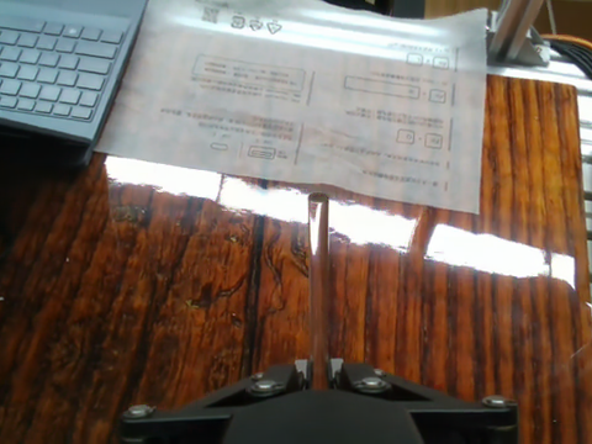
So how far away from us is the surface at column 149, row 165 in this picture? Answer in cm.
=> 50.3 cm
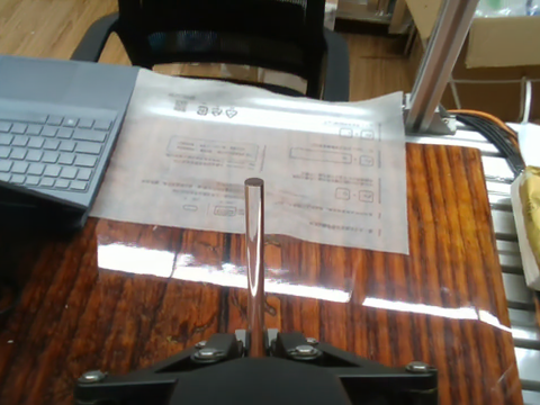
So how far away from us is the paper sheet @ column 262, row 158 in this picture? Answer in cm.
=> 59.7 cm
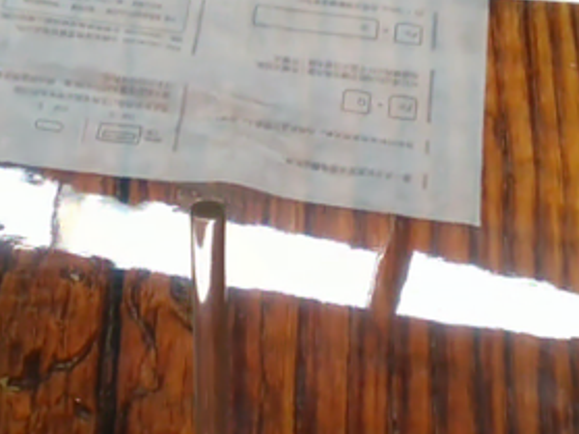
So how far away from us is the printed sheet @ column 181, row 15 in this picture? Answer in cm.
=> 55.4 cm
